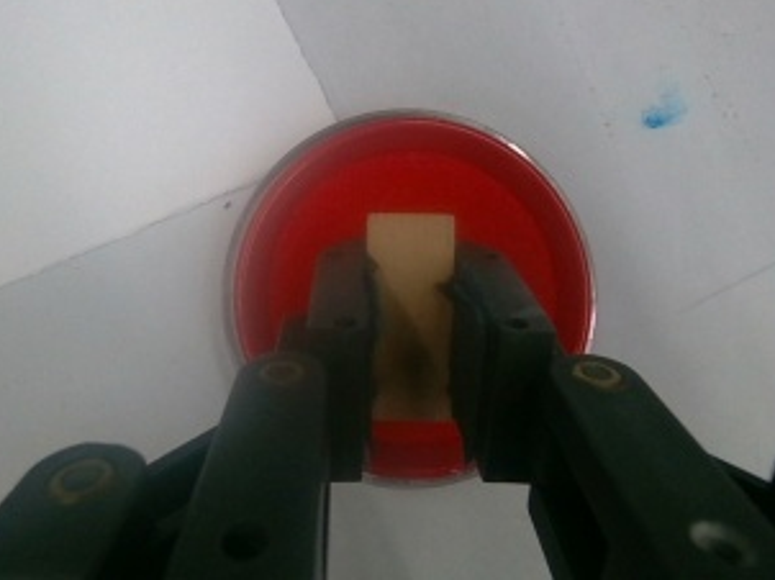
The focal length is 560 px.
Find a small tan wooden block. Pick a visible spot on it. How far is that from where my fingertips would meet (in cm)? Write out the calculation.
Where the fingertips would meet: at (404, 314), depth ~ 11.2 cm
Small tan wooden block: at (409, 239), depth ~ 9.6 cm
Ahead = object depth - fingertip depth = 9.6 - 11.2 = -1.6 cm
Right of the fingertips ~ 0.0 cm
Down from the fingertips ~ -1.4 cm
Distance = sqrt(ahead**2 + right**2 + down**2) = sqrt((-1.6)**2 + 0.0**2 + (-1.4)**2) = 2.1 cm
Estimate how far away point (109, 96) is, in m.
0.126
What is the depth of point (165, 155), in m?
0.126
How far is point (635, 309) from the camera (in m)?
0.135
